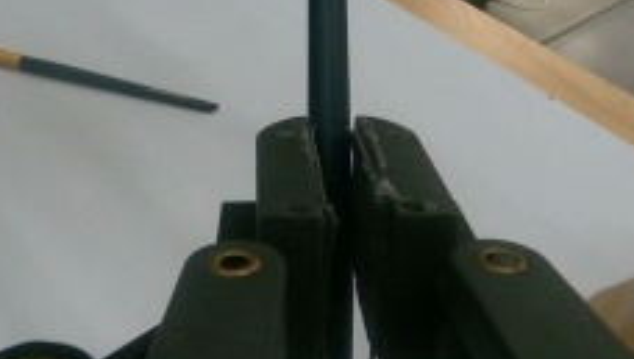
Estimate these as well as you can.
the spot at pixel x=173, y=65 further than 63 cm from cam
No
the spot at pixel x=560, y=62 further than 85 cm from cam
No
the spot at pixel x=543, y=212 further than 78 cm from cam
No
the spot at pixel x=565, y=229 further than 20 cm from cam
Yes
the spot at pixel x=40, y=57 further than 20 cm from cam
Yes
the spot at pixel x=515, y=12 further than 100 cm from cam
Yes
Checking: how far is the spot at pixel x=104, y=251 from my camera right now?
25 cm.
